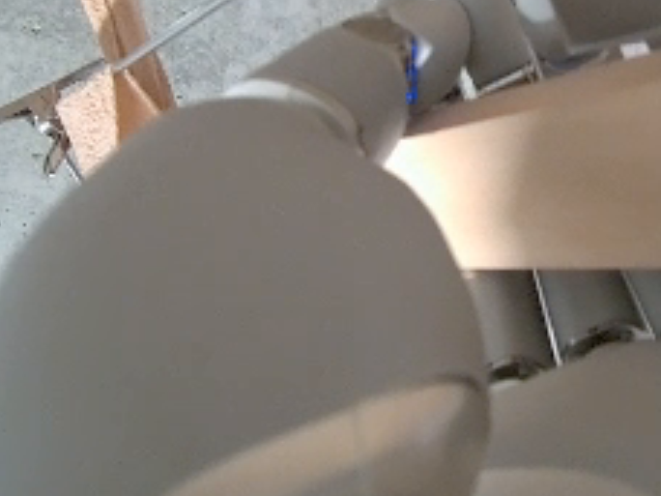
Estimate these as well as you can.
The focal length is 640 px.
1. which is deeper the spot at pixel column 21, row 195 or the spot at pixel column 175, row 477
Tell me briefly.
the spot at pixel column 21, row 195
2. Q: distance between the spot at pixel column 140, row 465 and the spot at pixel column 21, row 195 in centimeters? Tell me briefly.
Close to 78.5 cm.
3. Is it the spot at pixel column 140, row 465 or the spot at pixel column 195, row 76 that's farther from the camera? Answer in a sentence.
It's the spot at pixel column 195, row 76.
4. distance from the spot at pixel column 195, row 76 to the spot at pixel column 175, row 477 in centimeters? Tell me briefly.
About 78.9 cm apart.
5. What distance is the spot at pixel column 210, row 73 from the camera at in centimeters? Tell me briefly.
80.6 cm, roughly.
